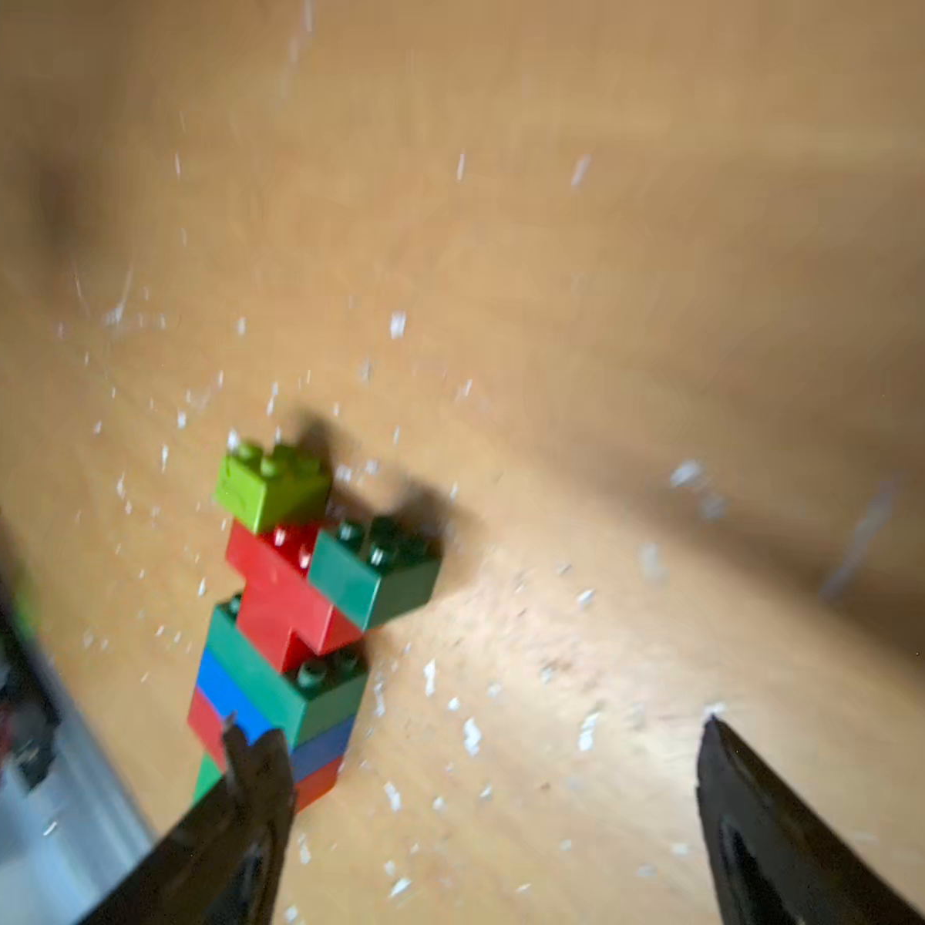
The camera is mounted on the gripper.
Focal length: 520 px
### For alignment with the red block near column 284, row 633, is a left correction of the hand required? True or false?
True

### how far do the fingers have to go forward to get to the red block near column 284, row 633
A rough figure will do. Reply in plain English.
The along-axis distance from the fingertips to the red block near column 284, row 633 works out to 79 millimeters.

